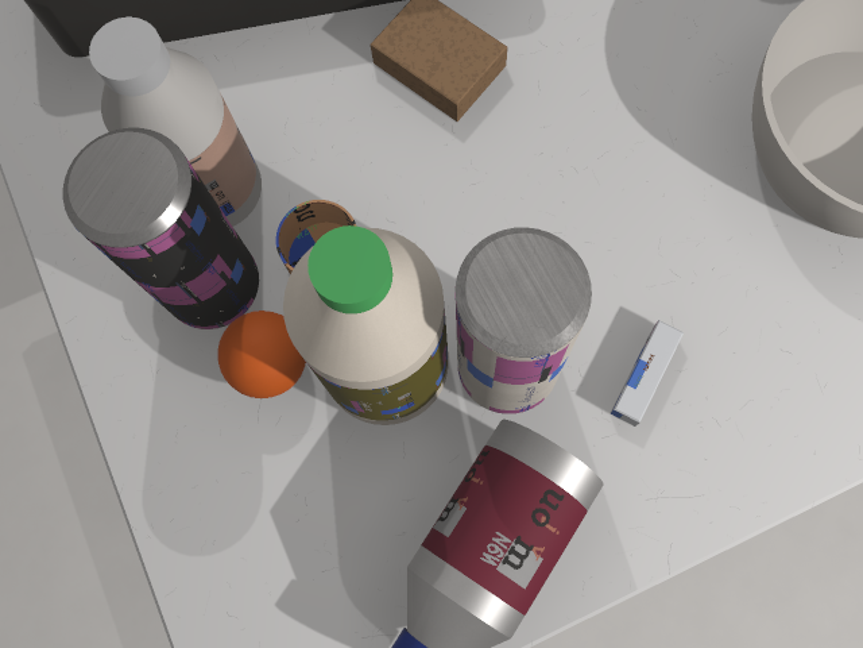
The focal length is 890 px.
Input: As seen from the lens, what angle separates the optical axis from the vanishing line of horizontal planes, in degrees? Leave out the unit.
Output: 74
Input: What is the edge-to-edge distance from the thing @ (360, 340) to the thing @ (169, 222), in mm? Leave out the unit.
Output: 46
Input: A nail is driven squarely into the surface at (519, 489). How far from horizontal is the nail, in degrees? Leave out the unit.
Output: 83
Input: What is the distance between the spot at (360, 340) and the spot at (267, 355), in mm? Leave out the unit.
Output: 103
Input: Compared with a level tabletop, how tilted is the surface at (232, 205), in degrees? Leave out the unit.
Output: 90
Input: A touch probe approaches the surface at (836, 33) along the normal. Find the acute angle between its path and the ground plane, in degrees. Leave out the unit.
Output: 18
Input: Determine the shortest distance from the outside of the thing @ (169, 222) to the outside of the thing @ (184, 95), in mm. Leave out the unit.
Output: 5
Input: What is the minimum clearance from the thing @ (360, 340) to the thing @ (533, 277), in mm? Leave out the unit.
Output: 5
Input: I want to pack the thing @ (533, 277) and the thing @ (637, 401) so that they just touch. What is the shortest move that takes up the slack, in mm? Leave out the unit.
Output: 32
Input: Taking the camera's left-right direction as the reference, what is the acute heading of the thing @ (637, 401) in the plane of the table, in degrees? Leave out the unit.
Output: 61
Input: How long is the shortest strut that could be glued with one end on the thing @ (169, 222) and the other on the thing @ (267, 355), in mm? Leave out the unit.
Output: 8
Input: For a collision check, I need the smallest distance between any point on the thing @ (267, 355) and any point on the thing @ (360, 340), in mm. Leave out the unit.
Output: 5
